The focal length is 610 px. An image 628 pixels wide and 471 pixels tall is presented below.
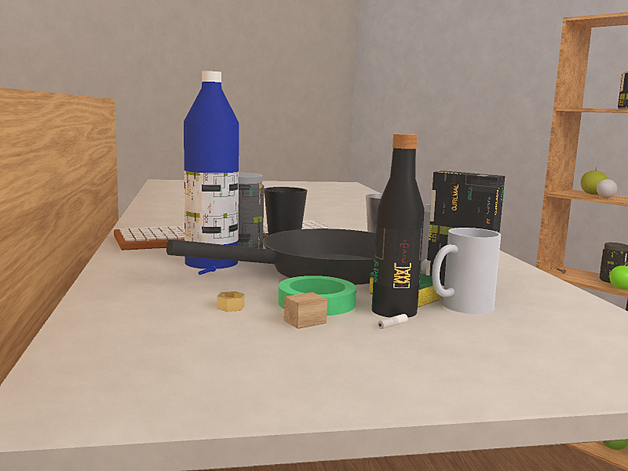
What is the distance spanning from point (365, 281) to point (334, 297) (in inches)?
6.20

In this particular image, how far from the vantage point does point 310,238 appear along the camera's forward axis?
1109 millimetres

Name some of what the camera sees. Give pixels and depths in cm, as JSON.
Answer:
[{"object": "mug", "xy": [469, 270], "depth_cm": 80.1}, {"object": "bottle", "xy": [211, 171], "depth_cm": 95.9}, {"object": "cup", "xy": [284, 208], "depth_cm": 111.8}]

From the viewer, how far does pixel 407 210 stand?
2.482ft

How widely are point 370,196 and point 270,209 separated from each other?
19.7 centimetres

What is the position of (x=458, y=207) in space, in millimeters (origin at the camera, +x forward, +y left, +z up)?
(909, -213, 41)

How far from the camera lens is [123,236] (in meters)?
1.13

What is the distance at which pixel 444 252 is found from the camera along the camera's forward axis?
793mm

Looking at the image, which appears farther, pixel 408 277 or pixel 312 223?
pixel 312 223

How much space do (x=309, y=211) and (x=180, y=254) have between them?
2.509 ft

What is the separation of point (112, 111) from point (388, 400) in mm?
1744

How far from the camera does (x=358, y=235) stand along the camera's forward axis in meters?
1.11

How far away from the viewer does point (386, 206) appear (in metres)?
0.77

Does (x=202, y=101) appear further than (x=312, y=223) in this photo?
No

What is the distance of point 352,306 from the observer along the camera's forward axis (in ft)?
2.66

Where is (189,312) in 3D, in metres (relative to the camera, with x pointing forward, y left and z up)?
(0.780, 0.158, -0.097)

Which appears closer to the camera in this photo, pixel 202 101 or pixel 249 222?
pixel 202 101

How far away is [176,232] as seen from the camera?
3.875 ft
